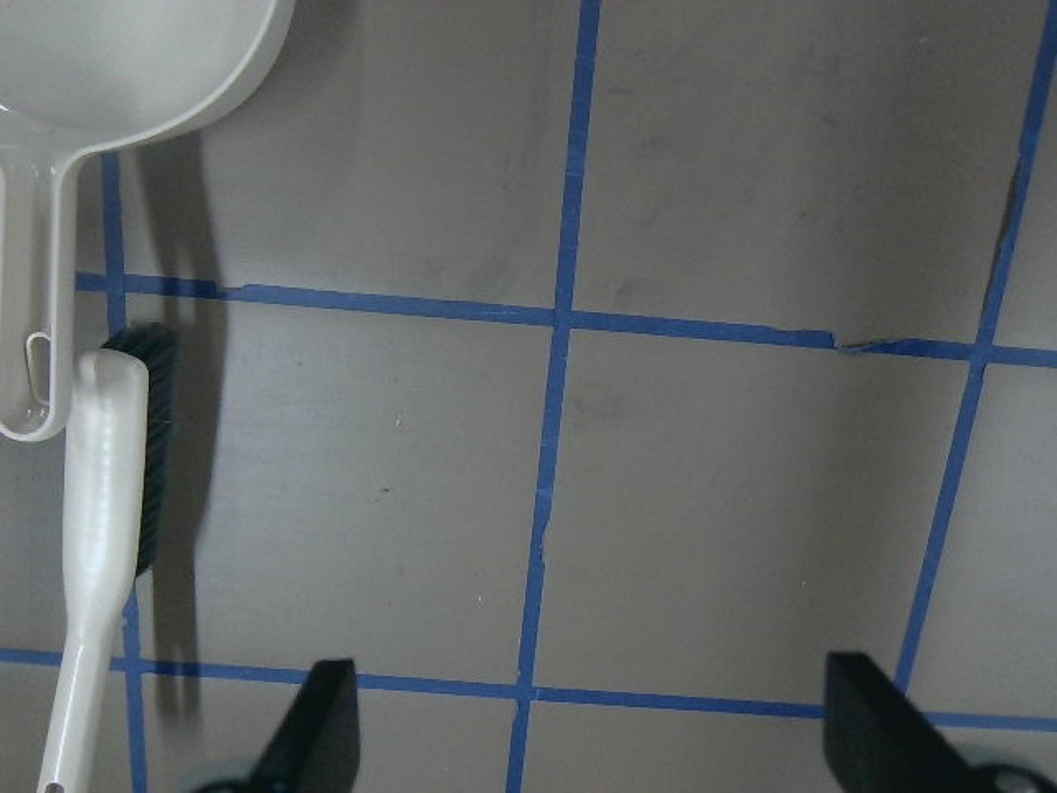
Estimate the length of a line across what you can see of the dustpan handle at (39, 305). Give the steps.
True size: about 12.5 cm
Edges: (39, 157), (39, 440)
Apparent size = 440 - 157 = 283 px
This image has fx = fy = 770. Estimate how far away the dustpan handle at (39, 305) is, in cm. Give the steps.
Depth = focal length * true size / apparent size = 770 * 12.5 / 283 = 34.0 cm
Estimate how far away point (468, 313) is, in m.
0.422
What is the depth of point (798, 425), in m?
0.439
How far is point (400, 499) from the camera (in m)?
0.448
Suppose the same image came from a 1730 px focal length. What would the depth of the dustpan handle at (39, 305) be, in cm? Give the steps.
Depth = focal length * true size / apparent size = 1730 * 12.5 / 283 = 76.4 cm
